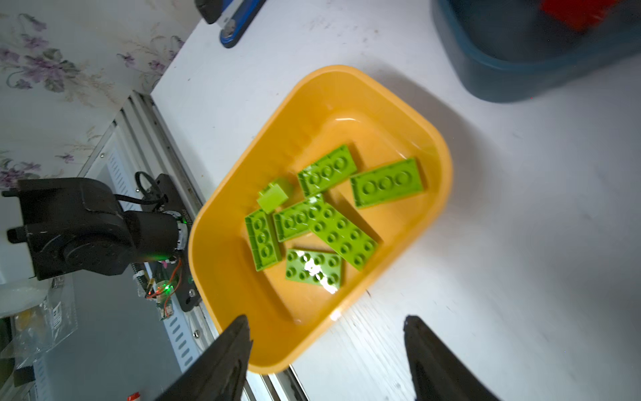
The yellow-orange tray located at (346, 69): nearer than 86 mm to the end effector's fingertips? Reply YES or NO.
NO

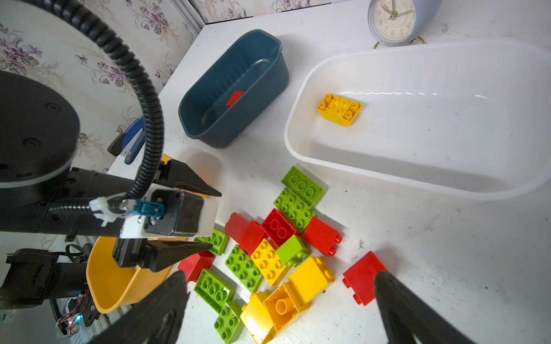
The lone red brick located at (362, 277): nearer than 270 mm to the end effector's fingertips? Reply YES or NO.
YES

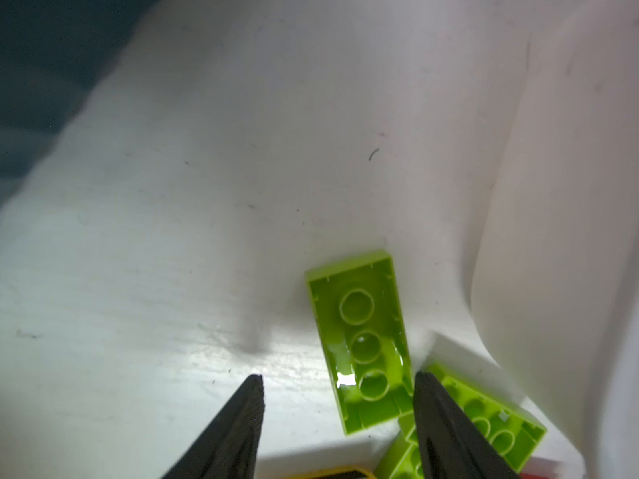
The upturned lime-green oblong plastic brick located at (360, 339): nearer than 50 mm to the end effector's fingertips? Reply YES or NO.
YES

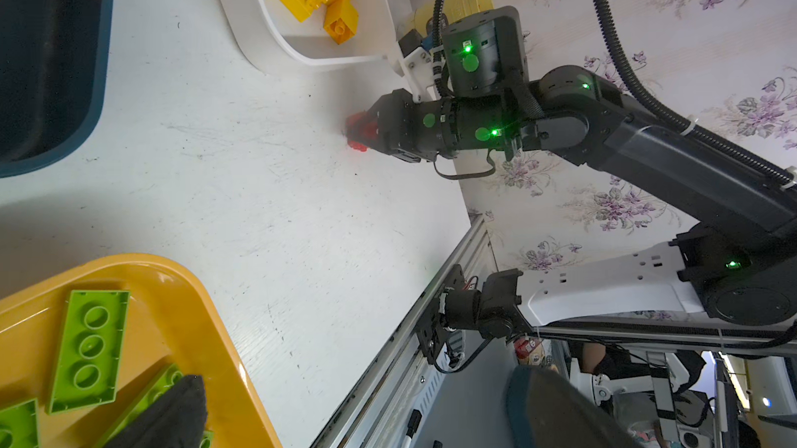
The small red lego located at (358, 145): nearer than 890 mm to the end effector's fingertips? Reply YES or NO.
YES

